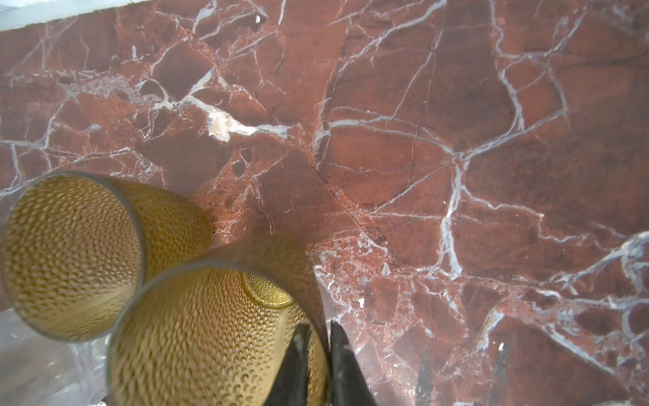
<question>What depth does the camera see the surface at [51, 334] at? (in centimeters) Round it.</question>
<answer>11</answer>
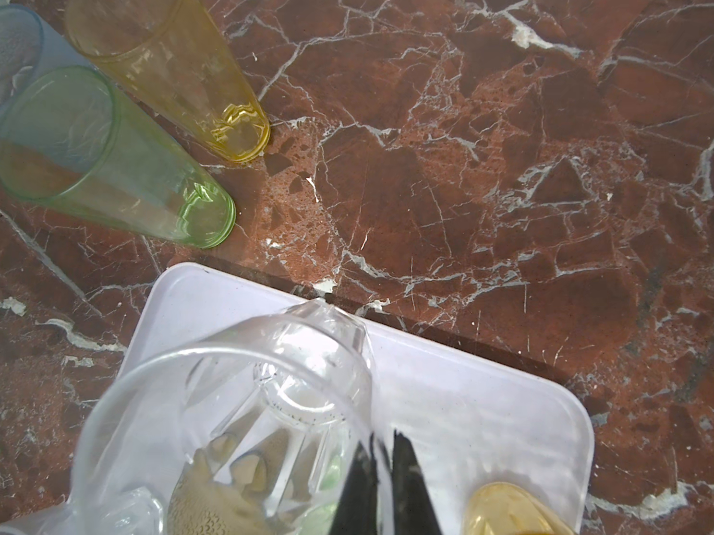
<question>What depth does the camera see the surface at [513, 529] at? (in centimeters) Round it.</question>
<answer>16</answer>
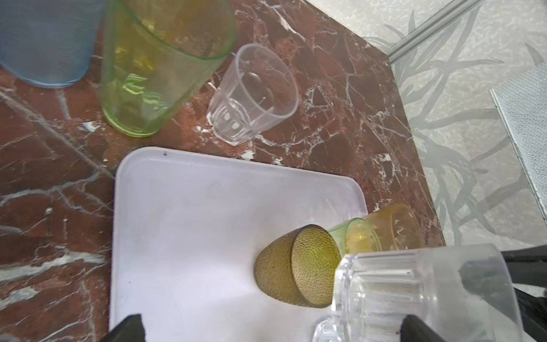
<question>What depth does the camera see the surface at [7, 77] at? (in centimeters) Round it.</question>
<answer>23</answer>
